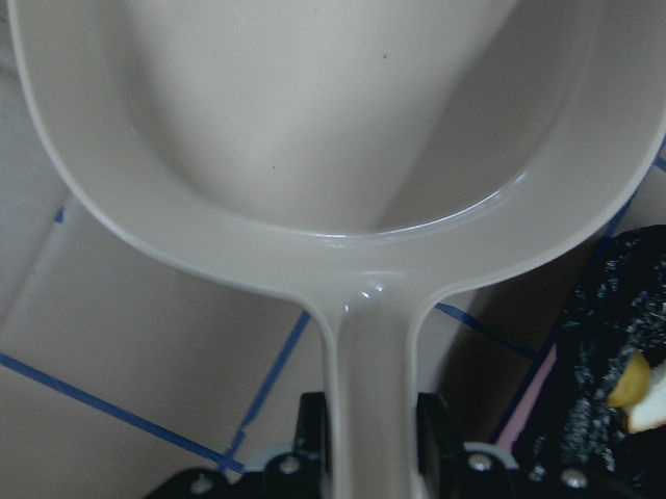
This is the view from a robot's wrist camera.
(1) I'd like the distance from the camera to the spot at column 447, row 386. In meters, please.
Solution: Looks like 0.496 m.
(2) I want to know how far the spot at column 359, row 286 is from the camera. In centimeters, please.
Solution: Its depth is about 15.1 cm.
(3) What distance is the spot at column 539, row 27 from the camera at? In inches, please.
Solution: Around 7.8 in.
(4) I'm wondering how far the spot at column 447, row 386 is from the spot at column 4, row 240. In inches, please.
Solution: About 17.5 in, straight-line.
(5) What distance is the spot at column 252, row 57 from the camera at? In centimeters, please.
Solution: Looks like 20.3 cm.
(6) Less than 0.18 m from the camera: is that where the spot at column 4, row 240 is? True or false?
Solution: False
